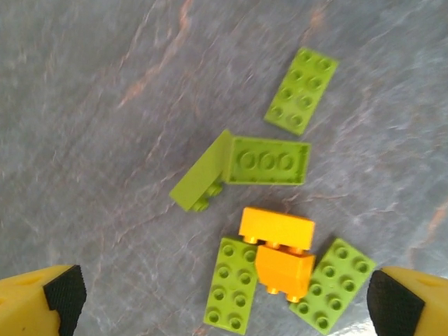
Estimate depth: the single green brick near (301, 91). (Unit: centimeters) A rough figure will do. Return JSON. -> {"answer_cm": 23}
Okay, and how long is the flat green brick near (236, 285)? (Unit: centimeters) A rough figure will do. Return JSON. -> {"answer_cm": 6}
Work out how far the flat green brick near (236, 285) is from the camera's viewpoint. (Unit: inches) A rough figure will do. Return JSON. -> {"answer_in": 9}
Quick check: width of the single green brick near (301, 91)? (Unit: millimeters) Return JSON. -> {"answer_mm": 32}
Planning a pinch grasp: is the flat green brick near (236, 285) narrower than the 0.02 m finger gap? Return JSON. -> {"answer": false}
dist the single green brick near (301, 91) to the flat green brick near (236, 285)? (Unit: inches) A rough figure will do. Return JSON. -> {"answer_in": 6}
